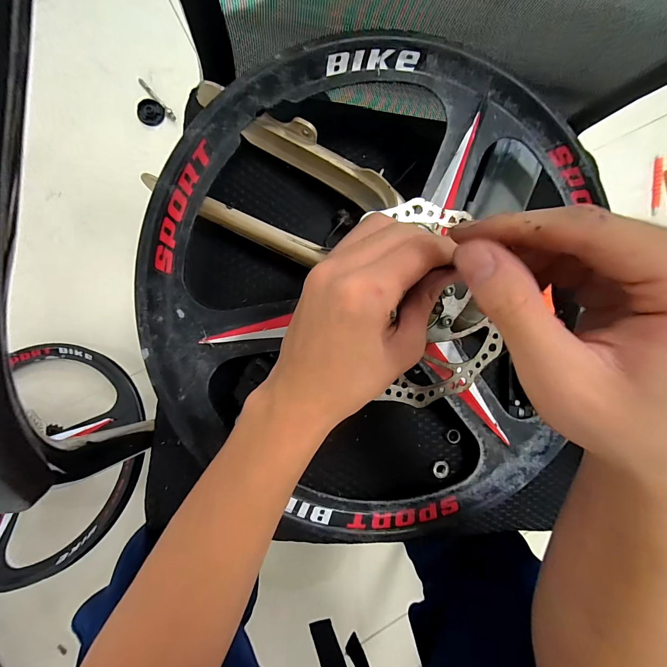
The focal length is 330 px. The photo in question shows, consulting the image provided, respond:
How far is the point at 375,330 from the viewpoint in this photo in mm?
159

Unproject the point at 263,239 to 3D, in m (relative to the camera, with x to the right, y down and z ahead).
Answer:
(-0.059, -0.079, 0.281)

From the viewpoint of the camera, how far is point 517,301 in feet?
0.391

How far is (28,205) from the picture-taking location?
2.085 feet

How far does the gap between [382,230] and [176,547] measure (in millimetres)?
213

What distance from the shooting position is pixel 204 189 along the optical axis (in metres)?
0.252

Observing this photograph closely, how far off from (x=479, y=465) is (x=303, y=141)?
33.7cm

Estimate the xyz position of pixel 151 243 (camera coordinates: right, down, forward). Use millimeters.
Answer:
(-131, -65, 239)

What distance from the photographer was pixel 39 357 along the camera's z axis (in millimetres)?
662

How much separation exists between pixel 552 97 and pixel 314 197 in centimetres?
32.1

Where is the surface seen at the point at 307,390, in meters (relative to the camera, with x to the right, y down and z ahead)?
(-0.014, 0.031, 0.177)

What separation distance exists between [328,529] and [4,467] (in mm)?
231

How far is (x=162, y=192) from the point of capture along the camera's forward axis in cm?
23.6

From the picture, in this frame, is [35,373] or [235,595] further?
[35,373]

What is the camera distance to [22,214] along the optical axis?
62.7 centimetres

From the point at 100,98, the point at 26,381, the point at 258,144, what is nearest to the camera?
the point at 258,144

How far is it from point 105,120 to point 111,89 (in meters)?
0.067

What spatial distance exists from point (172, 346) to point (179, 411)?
0.050 metres

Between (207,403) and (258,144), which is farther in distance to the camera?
(258,144)

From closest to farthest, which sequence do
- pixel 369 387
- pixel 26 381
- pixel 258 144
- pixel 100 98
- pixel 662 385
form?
pixel 662 385 < pixel 369 387 < pixel 258 144 < pixel 26 381 < pixel 100 98

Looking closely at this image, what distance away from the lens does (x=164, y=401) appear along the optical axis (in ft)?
0.830

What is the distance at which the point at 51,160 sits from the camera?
67.1 centimetres
